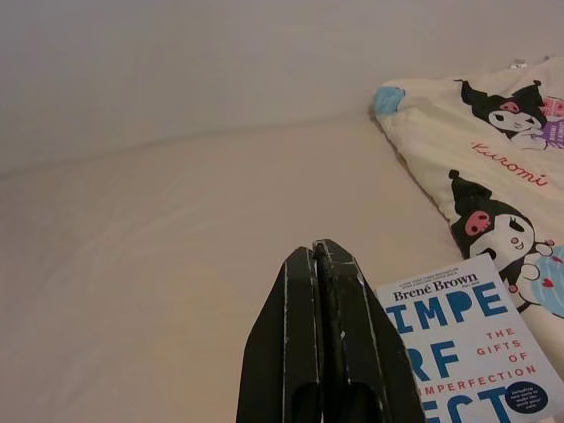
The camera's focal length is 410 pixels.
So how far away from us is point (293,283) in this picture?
Roughly 3.3 inches

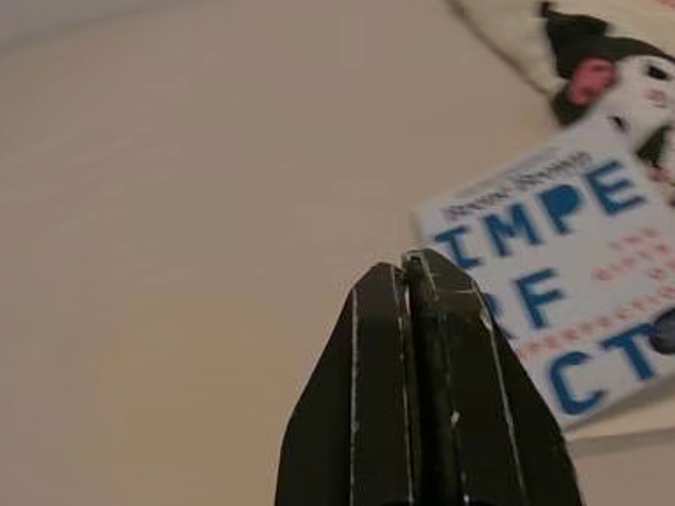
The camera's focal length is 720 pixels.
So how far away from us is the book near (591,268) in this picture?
Roughly 15.6 inches

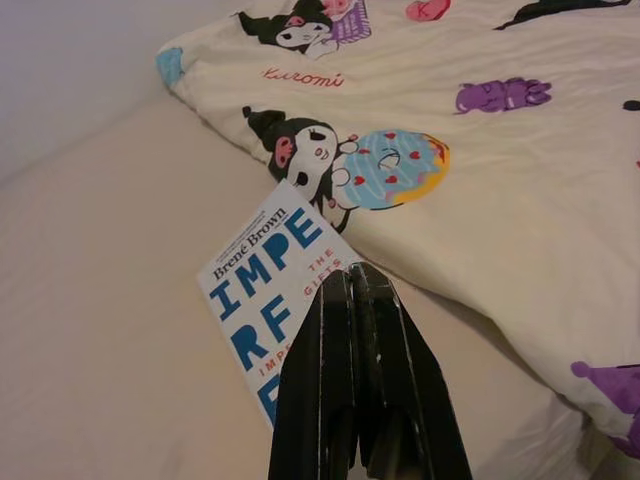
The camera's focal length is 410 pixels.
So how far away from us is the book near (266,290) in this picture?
Roughly 14.7 inches

